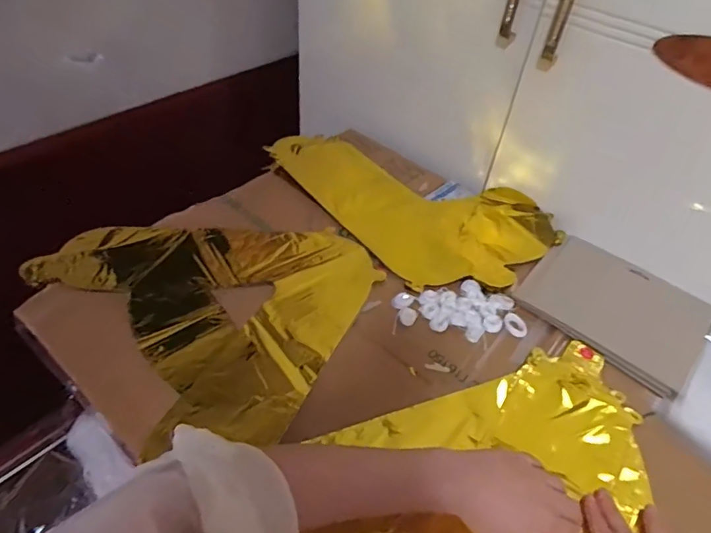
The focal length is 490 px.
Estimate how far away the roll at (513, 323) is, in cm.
57.2
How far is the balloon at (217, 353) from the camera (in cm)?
58.2
